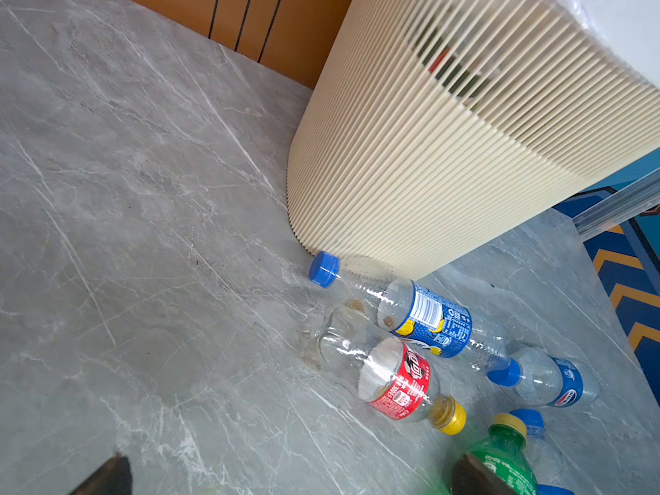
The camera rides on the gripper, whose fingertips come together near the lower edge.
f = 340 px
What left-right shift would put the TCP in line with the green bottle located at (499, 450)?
Right by 19.0 centimetres.
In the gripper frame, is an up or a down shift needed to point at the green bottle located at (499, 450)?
Down.
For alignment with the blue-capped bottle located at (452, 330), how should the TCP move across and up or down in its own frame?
Right by 16.2 centimetres / down by 10.0 centimetres.
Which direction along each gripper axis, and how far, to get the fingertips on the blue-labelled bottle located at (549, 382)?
Right by 28.5 centimetres / down by 16.8 centimetres / forward by 22.0 centimetres.
